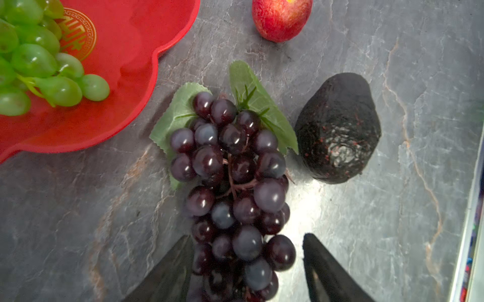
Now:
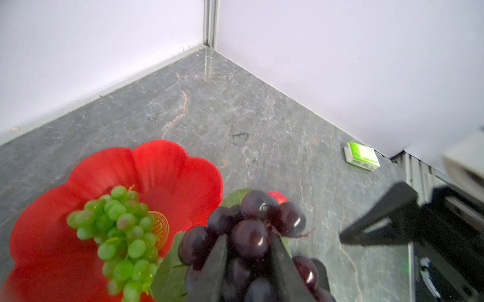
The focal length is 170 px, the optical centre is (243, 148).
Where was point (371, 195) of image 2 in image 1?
[446, 22]
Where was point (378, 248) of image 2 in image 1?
[444, 90]
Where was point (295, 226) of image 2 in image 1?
moved
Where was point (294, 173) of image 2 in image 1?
out of view
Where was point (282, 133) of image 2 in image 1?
out of view
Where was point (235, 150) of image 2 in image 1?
out of view
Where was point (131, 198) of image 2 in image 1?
out of view
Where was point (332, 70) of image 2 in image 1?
out of view
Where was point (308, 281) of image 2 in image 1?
on the gripper
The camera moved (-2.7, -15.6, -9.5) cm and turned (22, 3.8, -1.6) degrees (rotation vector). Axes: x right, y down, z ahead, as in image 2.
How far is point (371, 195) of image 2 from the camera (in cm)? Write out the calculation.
Same point in image 1: (446, 22)
Lens distortion: small, but non-square pixels can throw off triangulation
Depth by eye ≈ 39.5 cm
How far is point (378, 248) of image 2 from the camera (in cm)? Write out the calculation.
Same point in image 1: (444, 90)
Lens distortion: small, but non-square pixels can throw off triangulation
Depth by eye ≈ 33.0 cm
